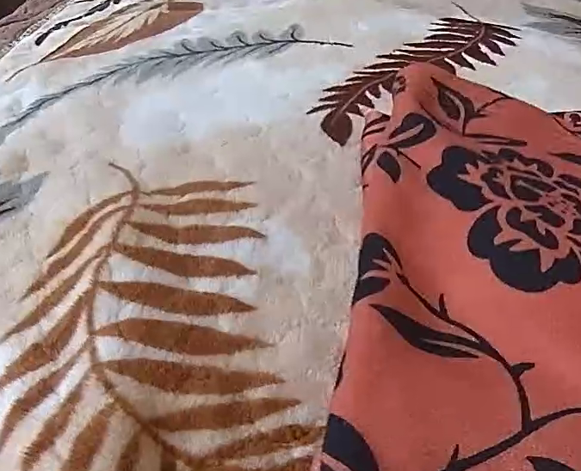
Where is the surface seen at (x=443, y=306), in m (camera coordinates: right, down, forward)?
(0.040, 0.018, 0.134)

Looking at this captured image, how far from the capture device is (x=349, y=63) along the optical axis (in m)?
0.318

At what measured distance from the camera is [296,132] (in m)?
0.258

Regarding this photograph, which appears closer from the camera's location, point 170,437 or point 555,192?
point 170,437

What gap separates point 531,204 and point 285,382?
0.311 feet

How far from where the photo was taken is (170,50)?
36.8cm

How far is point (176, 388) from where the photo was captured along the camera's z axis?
0.481ft

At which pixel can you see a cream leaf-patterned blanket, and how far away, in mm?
(79, 210), 224 mm

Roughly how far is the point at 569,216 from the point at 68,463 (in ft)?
0.553

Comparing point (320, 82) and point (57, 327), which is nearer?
point (57, 327)

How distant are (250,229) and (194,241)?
0.022 meters

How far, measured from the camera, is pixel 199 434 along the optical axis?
0.135 metres

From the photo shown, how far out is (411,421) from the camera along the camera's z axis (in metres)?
0.107

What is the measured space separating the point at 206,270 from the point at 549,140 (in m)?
0.148

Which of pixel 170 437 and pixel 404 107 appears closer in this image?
pixel 170 437

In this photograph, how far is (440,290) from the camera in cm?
13.9

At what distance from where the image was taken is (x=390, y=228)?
15.6 cm

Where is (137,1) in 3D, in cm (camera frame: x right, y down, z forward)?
(-16.9, -25.1, 50.2)
